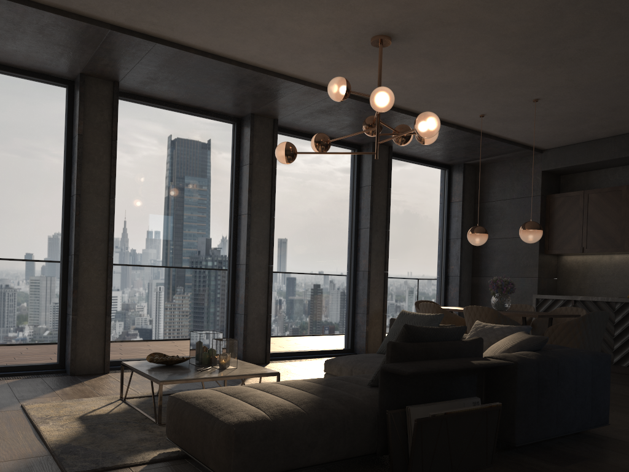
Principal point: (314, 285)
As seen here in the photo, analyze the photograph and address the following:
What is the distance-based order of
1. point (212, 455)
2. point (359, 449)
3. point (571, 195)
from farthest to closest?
point (571, 195), point (359, 449), point (212, 455)

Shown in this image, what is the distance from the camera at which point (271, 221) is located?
21.9ft

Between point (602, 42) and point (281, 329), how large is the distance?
4.65 metres

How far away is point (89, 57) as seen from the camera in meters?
4.99

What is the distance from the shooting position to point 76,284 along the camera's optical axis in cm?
540

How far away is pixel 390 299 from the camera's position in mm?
8228

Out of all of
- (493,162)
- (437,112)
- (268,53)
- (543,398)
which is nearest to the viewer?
(543,398)

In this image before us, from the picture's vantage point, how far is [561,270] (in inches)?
320

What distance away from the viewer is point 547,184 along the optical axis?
7.98 meters

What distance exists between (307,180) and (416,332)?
455 centimetres

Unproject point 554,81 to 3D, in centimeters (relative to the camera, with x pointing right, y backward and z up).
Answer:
(235, -530, 200)

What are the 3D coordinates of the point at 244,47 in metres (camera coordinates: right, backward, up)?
(-0.61, -4.78, 2.10)

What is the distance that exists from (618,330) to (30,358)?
6.86 meters

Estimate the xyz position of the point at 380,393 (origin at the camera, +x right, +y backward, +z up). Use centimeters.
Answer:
(36, -293, -58)

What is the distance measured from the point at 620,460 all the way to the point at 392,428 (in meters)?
1.54

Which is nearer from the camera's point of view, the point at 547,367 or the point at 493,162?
the point at 547,367

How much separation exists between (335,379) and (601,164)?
5.83 meters

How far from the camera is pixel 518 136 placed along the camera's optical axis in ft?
23.7

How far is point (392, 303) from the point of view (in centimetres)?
825

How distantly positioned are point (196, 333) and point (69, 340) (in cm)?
194

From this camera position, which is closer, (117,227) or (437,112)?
(117,227)

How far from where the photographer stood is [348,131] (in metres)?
7.09

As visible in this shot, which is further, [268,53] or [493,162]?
[493,162]
